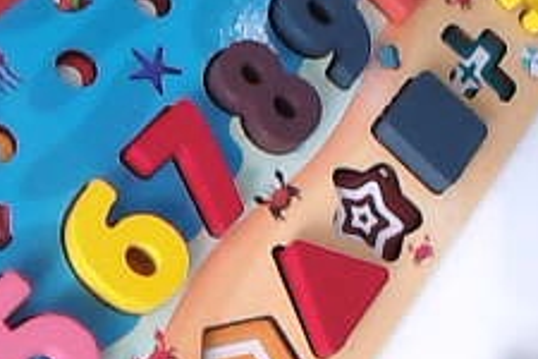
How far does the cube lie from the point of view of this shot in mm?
358 mm
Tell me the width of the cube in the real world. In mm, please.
33 mm
